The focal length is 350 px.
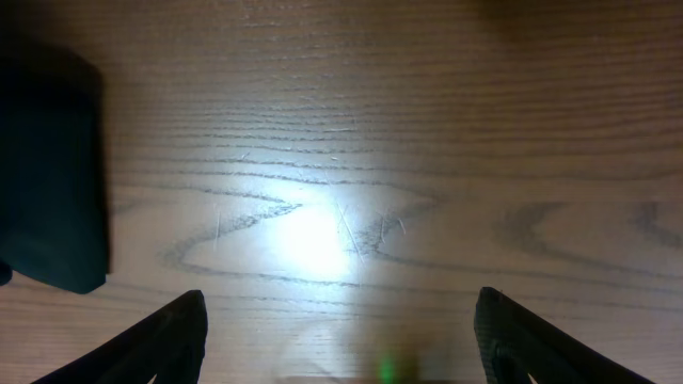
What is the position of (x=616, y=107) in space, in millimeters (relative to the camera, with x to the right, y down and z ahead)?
(151, -45, 187)

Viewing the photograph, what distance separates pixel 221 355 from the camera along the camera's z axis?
28.2 cm

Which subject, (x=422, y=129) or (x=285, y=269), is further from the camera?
(x=285, y=269)

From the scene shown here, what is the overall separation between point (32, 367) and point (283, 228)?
0.900 ft

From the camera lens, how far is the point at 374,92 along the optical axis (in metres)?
0.190

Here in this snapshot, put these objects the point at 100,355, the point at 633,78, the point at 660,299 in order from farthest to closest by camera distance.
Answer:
the point at 660,299, the point at 633,78, the point at 100,355

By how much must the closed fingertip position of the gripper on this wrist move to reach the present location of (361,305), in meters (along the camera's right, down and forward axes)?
(0.017, 0.049, 0.159)

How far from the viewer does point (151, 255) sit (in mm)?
244

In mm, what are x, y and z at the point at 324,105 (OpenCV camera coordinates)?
(-8, -48, 194)

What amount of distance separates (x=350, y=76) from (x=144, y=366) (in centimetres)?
16.0

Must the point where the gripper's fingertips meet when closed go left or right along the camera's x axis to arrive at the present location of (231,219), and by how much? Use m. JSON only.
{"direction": "left", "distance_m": 0.071}

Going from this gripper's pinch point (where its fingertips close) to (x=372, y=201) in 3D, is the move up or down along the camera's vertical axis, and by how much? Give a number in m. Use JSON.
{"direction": "up", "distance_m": 0.028}

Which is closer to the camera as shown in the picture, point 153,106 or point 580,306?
point 153,106

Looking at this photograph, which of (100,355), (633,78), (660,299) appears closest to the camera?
(100,355)

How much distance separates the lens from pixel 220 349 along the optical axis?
279 mm

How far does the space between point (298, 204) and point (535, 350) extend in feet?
0.557

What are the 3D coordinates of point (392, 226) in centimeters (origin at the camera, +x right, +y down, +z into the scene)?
(3.5, 2.3, 22.5)

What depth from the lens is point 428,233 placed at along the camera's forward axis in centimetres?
22.5

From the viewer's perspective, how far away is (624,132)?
192mm

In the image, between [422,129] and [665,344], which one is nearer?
[422,129]

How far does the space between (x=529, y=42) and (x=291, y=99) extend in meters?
0.128

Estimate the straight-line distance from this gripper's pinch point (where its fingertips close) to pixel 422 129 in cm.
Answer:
13.3

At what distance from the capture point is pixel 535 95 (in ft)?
0.612

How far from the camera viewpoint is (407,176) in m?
0.210

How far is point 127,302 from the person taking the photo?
26.4 centimetres

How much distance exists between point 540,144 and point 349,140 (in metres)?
0.110

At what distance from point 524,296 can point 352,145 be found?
0.164m
